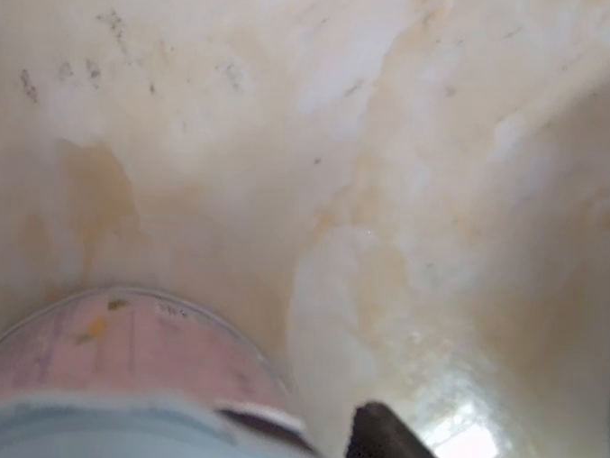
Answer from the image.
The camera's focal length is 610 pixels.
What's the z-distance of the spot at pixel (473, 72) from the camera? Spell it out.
Thirteen centimetres.
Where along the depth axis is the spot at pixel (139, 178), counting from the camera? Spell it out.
Twelve centimetres.
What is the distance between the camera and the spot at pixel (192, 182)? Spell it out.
Thirteen centimetres.
